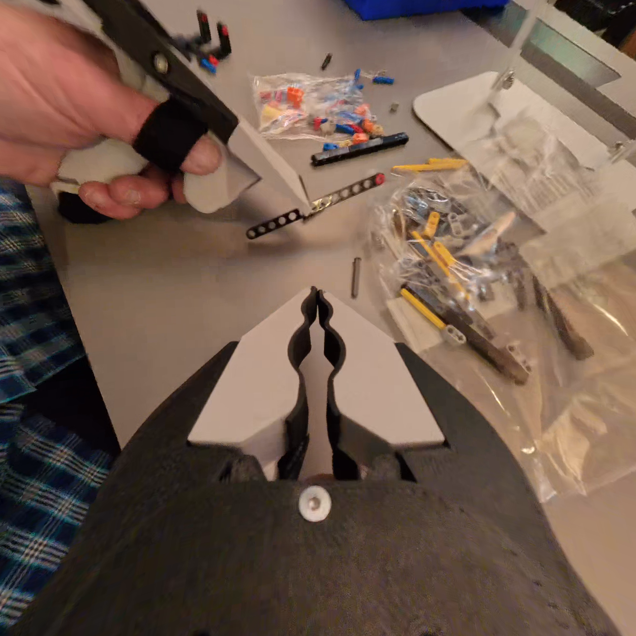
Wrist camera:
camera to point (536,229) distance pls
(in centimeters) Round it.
22
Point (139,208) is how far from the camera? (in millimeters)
183
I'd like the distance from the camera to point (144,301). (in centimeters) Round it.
18
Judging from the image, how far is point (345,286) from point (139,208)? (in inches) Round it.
6
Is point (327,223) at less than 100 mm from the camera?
no
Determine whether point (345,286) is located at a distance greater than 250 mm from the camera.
no
